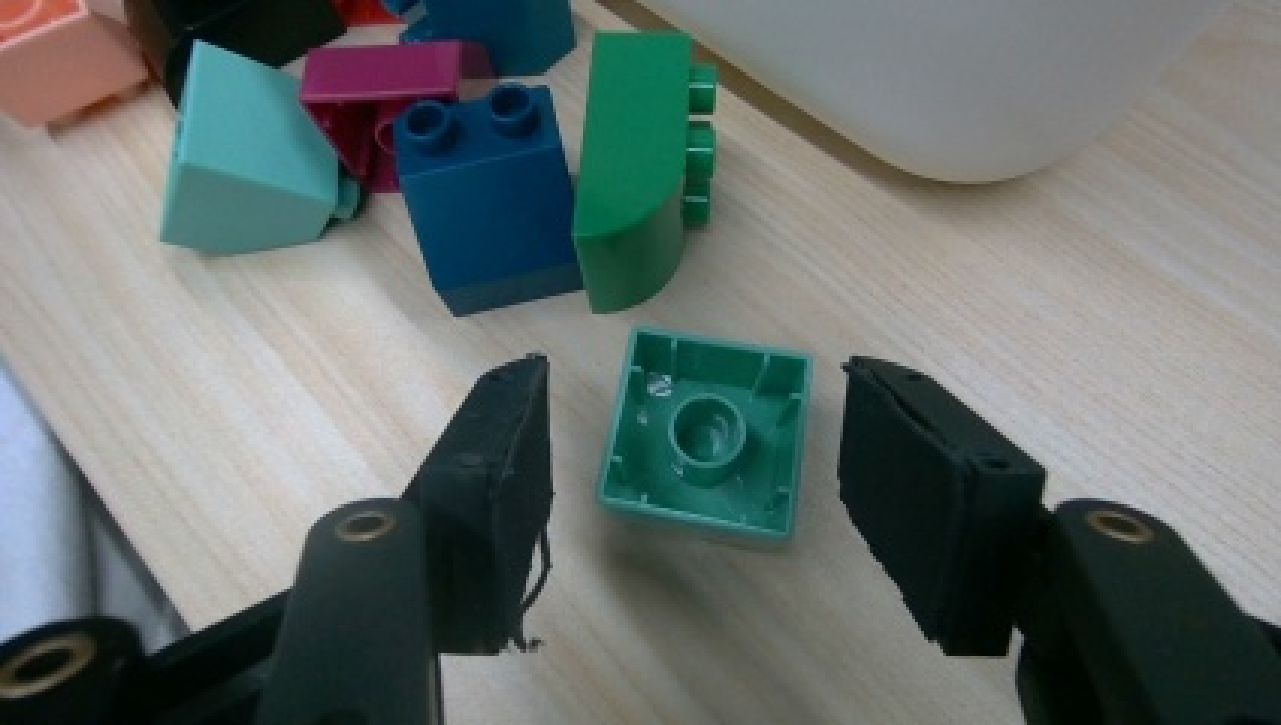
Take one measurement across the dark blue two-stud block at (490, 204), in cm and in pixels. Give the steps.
Physical span ~ 4.1 cm
Edges: (466, 100), (513, 303)
Span in the image = sqrt((513 - 466)**2 + (303 - 100)**2) = 208 px
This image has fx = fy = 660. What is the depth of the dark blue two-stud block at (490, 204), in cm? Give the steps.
Depth = focal length * physical span / span in the image = 660 * 4.1 / 208 = 13.0 cm
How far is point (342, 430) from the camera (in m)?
0.136
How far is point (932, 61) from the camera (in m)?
0.117
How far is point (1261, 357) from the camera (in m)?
0.133
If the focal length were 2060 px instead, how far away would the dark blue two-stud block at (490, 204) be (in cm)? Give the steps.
Depth = focal length * physical span / span in the image = 2060 * 4.1 / 208 = 40.6 cm
